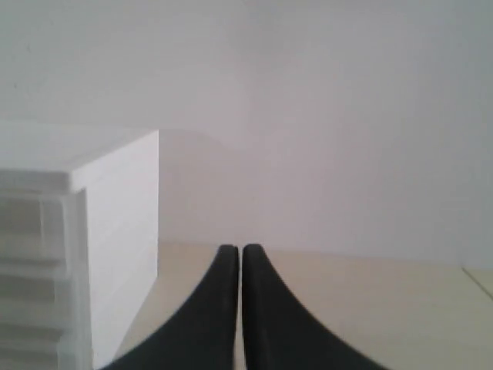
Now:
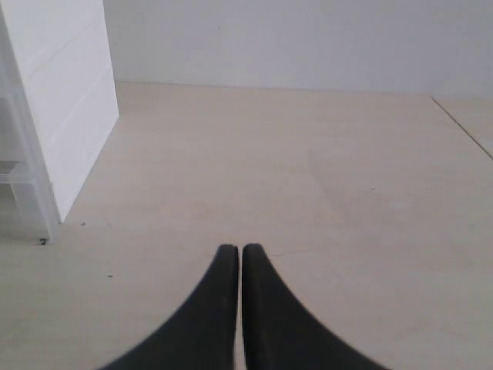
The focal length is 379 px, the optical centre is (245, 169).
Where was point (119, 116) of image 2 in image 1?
[157, 276]
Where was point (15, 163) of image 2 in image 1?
[65, 331]
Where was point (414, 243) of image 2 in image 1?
out of view
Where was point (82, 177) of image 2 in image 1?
[118, 343]
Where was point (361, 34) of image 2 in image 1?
[384, 207]
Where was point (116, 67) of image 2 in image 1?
[160, 228]
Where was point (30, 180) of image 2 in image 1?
[75, 350]
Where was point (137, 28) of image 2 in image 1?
[183, 196]
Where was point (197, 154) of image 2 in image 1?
hidden
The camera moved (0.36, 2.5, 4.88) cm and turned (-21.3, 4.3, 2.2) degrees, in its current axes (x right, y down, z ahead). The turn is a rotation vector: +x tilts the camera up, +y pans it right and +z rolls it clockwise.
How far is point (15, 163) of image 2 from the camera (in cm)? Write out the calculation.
Match in image 1: (65, 331)
Lens distortion: small
Without the rotation = (65, 331) rotated by (21.3, -4.3, -2.2) degrees = (49, 191)
Disparity in x = 49 − 15 = 34 px
Pixels from centre = 49 − 245 = -196 px
Depth = (focal length × move right − pixels from centre × move ahead) / disparity = (379 × 0.36 − (-196) × 4.88) / 34 = (136.44 − (-956.48)) / 34 = 1092.92 / 34 = 32.1 cm
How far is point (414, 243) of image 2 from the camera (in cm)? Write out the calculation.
Match in image 1: out of view, so can't triangulate
Estimated depth ≈ 36.6 cm
